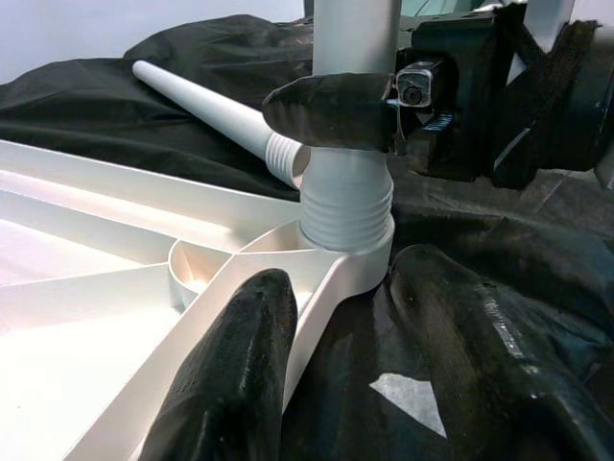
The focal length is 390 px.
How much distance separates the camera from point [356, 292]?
7.9 inches
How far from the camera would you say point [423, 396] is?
6.4 inches
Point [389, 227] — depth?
7.8 inches
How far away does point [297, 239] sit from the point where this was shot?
8.1 inches
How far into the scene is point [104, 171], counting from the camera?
10.7 inches
